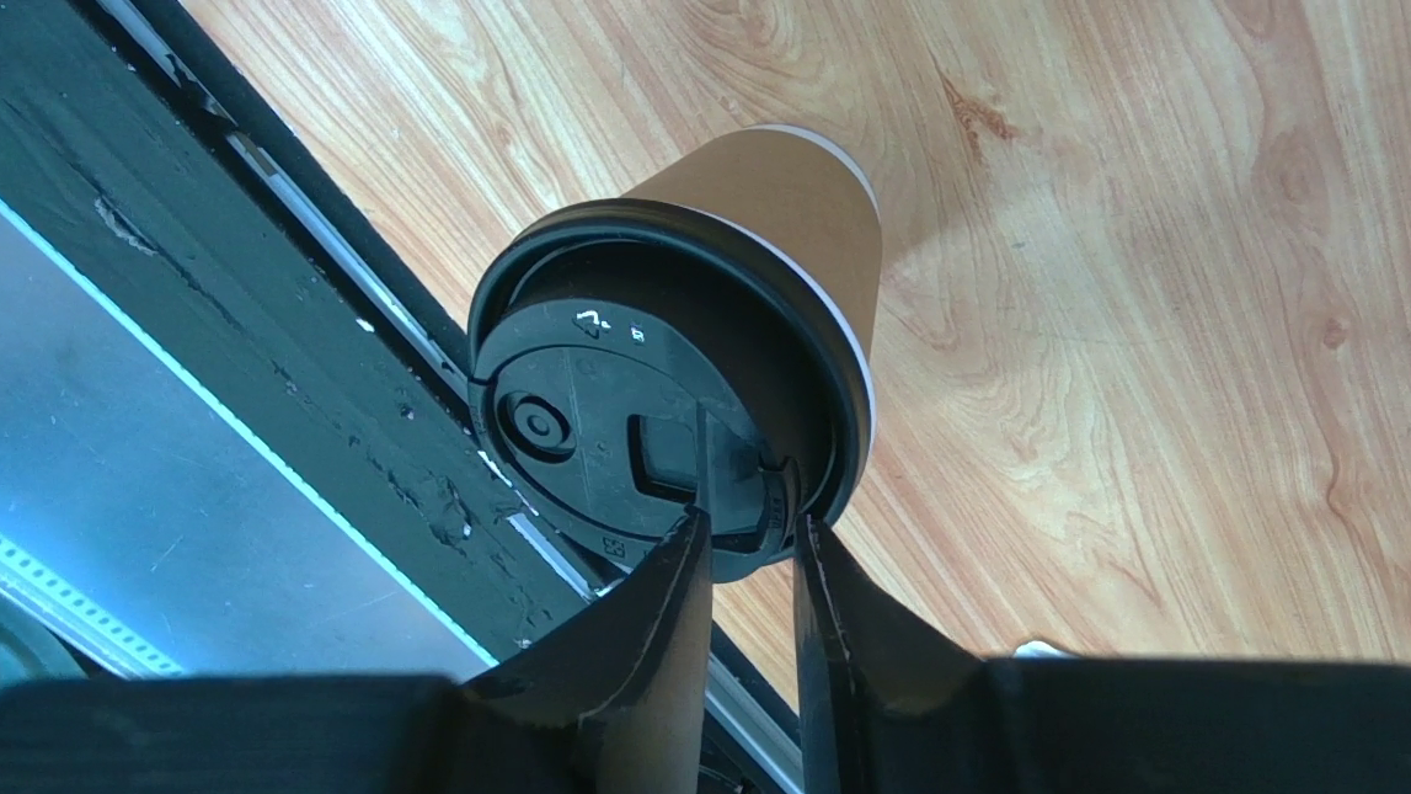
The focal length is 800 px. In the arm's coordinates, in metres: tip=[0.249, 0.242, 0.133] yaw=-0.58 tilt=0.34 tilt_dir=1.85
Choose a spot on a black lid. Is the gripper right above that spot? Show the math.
Black lid: at (666, 371)
Where the gripper would land: (755, 512)
Offset right in the picture ≈ -0.016 m
Offset up in the picture ≈ 0.030 m
Picture right, in the arm's axes = (cos(yaw), sin(yaw)) = (cos(-0.58), sin(-0.58)) = (0.836, -0.548)
Picture up, in the arm's axes = (-sin(yaw), cos(yaw)) = (0.548, 0.836)
Move = offset right × picture right + offset up × picture up = -0.016 × (0.836, -0.548) + 0.030 × (0.548, 0.836) = (0.003, 0.034) m
New position = tip + move = (0.249, 0.242) + (0.003, 0.034) = (0.252, 0.276) m
Distance to move = √(0.003² + 0.034²) = 0.034 m
Lined up (within 0.02 m)? 0.034 ≥ 0.02, so no
